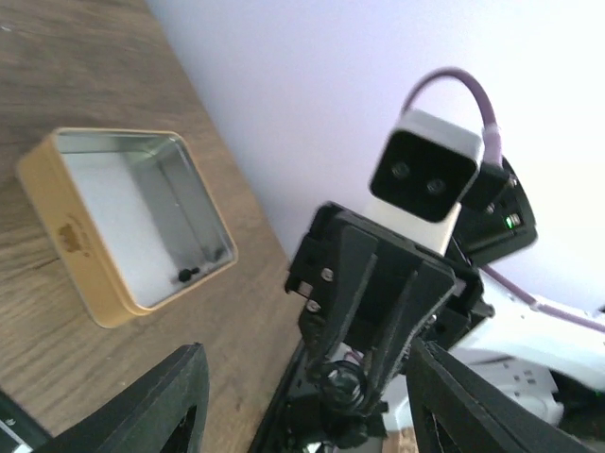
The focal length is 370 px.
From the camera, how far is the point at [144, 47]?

Close to 0.574 meters.

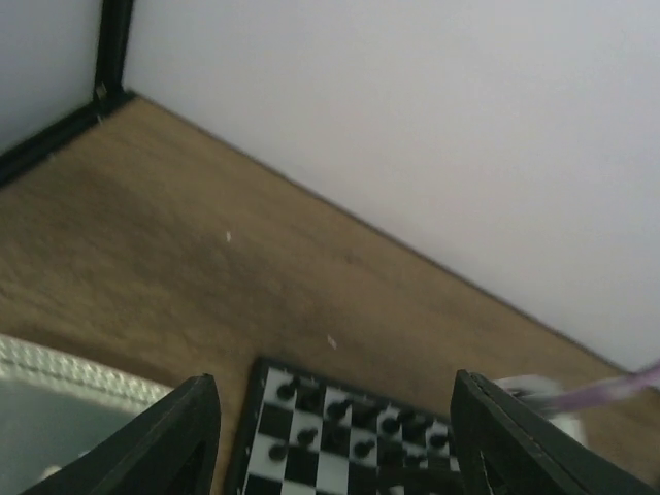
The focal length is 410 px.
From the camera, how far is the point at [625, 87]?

Close to 0.487 meters.

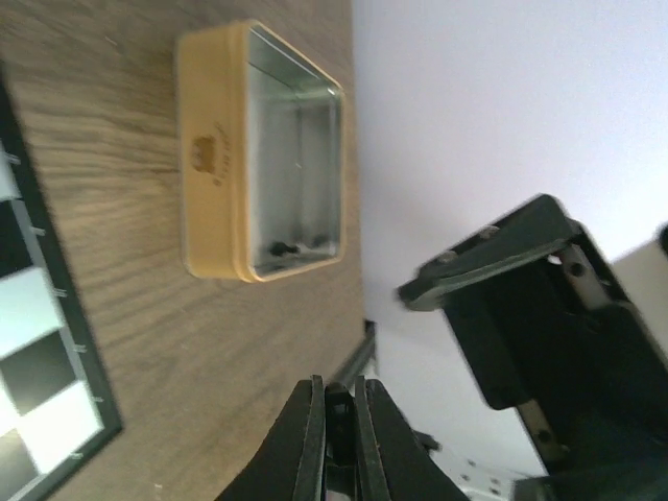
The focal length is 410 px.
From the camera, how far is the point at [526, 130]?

Close to 0.608 meters.

